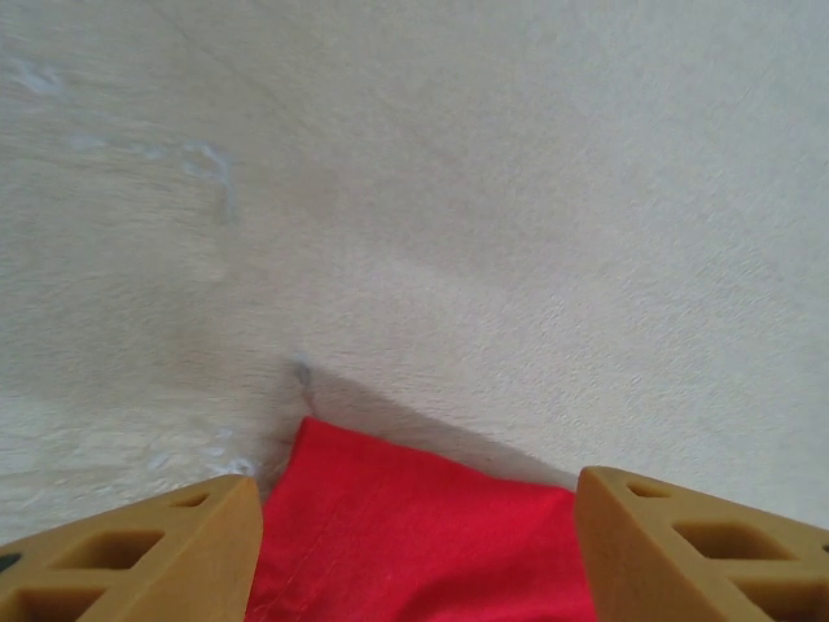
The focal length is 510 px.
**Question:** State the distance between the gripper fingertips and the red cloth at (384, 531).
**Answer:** roughly 4.1 centimetres

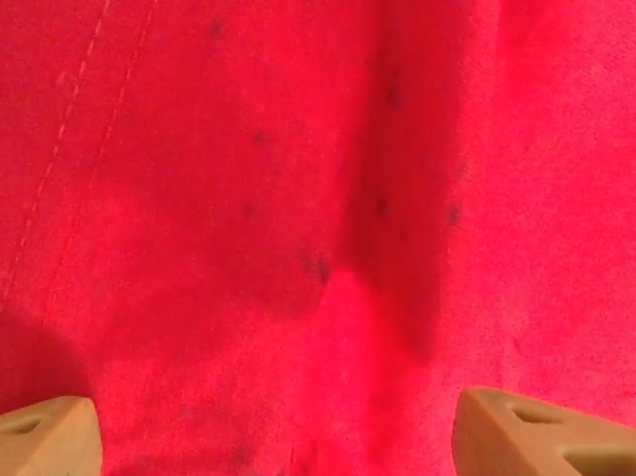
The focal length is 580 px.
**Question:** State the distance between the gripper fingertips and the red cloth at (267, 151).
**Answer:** roughly 4.3 centimetres

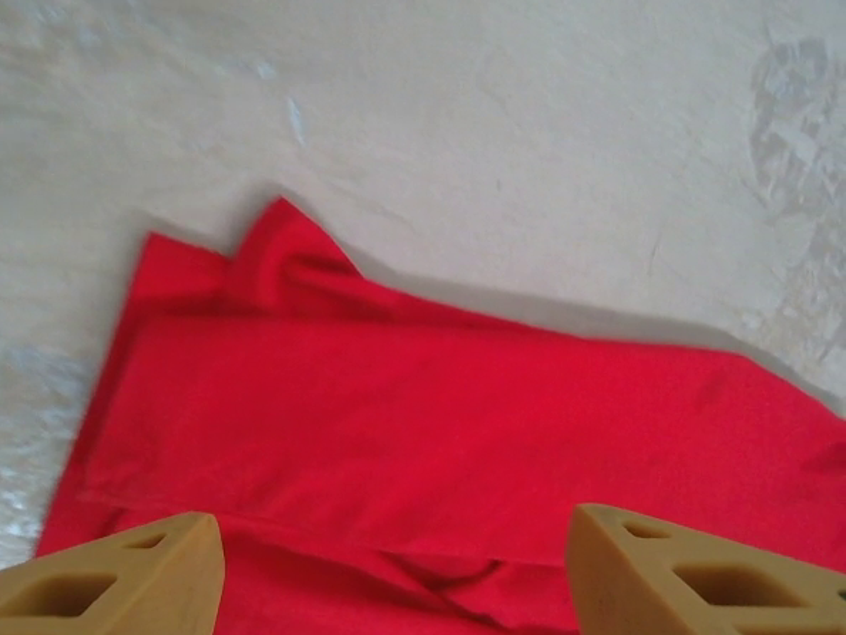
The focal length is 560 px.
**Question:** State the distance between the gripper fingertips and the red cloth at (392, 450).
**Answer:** roughly 9.4 centimetres

